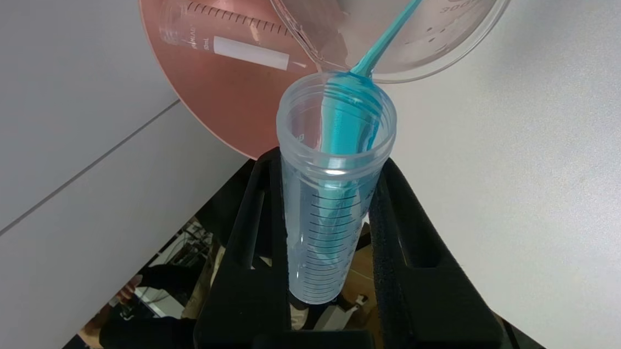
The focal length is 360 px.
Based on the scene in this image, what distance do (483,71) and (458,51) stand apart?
127 mm

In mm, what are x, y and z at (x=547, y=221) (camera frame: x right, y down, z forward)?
(169, 33, 258)

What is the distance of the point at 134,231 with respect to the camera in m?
0.531

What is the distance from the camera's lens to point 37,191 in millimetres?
322

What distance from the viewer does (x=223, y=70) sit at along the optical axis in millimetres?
282

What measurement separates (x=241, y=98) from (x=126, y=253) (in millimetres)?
397

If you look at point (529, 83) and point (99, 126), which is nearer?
point (529, 83)

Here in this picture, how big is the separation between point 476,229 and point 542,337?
148mm

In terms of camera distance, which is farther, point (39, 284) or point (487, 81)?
point (39, 284)

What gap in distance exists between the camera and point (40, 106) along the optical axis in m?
0.274

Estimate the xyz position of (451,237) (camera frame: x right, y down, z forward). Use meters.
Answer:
(0.129, 0.058, 0.330)

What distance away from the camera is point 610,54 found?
17.3 centimetres

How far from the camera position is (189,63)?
0.267 m

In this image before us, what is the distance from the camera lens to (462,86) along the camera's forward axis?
0.741ft

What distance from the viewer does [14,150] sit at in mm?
277

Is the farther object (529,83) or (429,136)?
(429,136)
